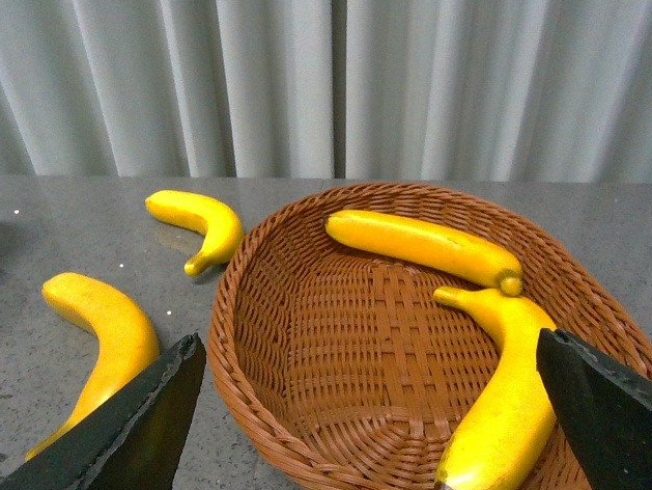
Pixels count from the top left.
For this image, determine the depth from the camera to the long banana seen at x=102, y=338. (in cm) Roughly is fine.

29cm

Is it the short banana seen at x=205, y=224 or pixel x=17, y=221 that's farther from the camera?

pixel x=17, y=221

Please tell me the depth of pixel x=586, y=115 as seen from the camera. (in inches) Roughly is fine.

24in

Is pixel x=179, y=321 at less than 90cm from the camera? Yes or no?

yes

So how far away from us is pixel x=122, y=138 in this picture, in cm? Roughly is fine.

64cm

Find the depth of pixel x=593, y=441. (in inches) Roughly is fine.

3in

